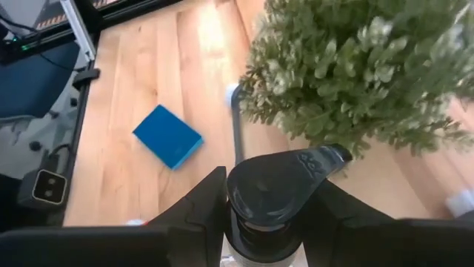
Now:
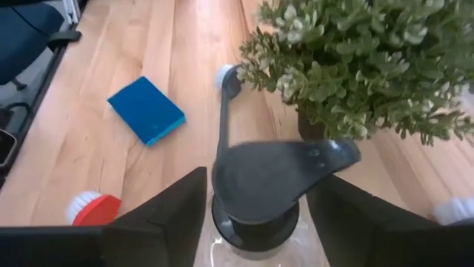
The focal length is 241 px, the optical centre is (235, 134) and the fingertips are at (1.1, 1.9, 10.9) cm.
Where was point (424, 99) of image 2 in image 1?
[409, 116]
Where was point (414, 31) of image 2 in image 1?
[382, 72]
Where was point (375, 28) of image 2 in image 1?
[347, 75]
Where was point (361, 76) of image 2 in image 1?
[345, 106]
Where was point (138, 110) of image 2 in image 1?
[161, 138]
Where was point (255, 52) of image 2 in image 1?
[253, 85]
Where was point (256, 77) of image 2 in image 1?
[257, 111]
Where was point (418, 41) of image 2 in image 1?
[388, 79]
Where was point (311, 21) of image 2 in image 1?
[290, 76]
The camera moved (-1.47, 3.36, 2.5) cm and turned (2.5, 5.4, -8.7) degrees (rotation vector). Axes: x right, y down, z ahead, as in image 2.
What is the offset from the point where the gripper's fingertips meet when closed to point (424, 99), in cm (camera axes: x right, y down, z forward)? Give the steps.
Same point in image 1: (409, 116)
Lens distortion: small
With the camera's turn undone = (409, 116) rotated by (-2.5, -5.4, 8.7) degrees = (377, 151)
Shift in y = 151 - 99 = 52 px
Pixels from centre = 151 - 134 = 17 px
Depth = (focal length * move down - pixels from centre * move ahead) / shift = (241 * 3.36 - 17 * 2.5) / 52 = (809.76 - 42.5) / 52 = 767.26 / 52 = 14.8 cm
Right of the camera ≈ 11.8 cm
Down from the camera ≈ -2.2 cm
From the fingertips = (right, down, depth) - fingertips = (11.8, -2.2, 14.8) - (1.1, 1.9, 10.9) = (10.7, -4.1, 3.9) cm
If I closed now, would that point be between the fingertips? no
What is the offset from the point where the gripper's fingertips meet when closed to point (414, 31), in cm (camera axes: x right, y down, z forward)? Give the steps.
Same point in image 1: (382, 72)
Lens distortion: small
With the camera's turn undone = (382, 72) rotated by (-2.5, -5.4, 8.7) degrees = (358, 106)
Shift in y = 106 - 31 = 75 px
Pixels from centre = 106 - 134 = -28 px
Depth = (focal length * move down - pixels from centre * move ahead) / shift = (241 * 3.36 - (-28) * 2.5) / 75 = (809.76 - (-70)) / 75 = 879.76 / 75 = 11.7 cm
Right of the camera = (x - centre x) * depth / focal length = (414 - 235) * 11.7 / 241 = 8.7 cm
Down from the camera = (y - centre y) * depth / focal length = (31 - 134) * 11.7 / 241 = -5.0 cm
From the fingertips = (right, down, depth) - fingertips = (8.7, -5.0, 11.7) - (1.1, 1.9, 10.9) = (7.6, -6.9, 0.8) cm
If I closed now, would that point be between the fingertips? no
